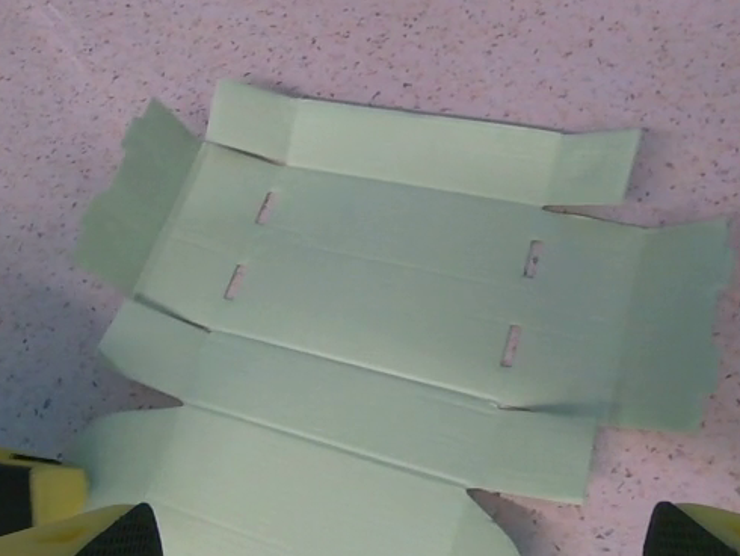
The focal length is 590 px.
Could you estimate how far the surface at (384, 254) is from the camera (metres)? Use a full sentence.
The surface at (384, 254) lies at roughly 0.301 m from the camera.
Check which of the surface at (351, 250) and the surface at (601, 401) is farther from the camera. Use a full sentence.
Comparing the surface at (351, 250) with the surface at (601, 401), the object at greater depth is the surface at (351, 250).
Is the surface at (286, 429) located more distant from the camera compared to the surface at (207, 33)?
no
what is distance of the surface at (627, 393) to the camera
Report lengths in metres. Use a full sentence.
The range from the camera to the surface at (627, 393) is 0.248 m.
Please report the distance between the lens and the surface at (632, 287). Report lengths in metres. Use a full sentence.
Measured from the camera, the surface at (632, 287) is 0.268 m away.
